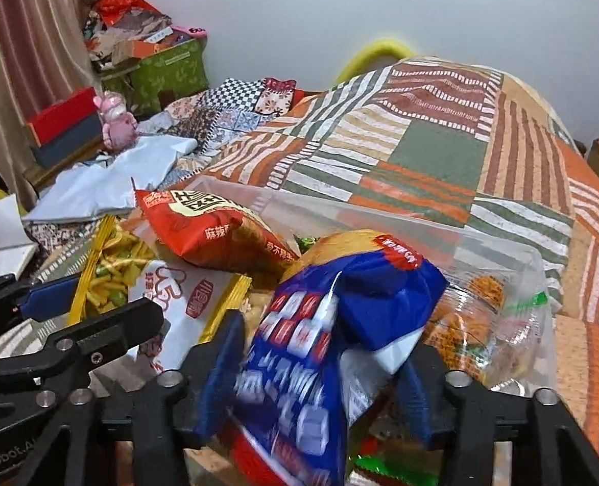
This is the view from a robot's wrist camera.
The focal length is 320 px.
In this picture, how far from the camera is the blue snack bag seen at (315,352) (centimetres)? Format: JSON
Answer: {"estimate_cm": 7.8}
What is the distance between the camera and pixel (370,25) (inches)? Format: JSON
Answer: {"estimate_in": 44.4}
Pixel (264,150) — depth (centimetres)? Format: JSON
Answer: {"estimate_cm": 38.5}
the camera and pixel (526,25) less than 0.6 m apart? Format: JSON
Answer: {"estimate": false}
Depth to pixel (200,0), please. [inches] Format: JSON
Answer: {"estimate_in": 49.9}
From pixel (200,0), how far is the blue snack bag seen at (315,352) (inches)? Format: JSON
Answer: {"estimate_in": 73.5}
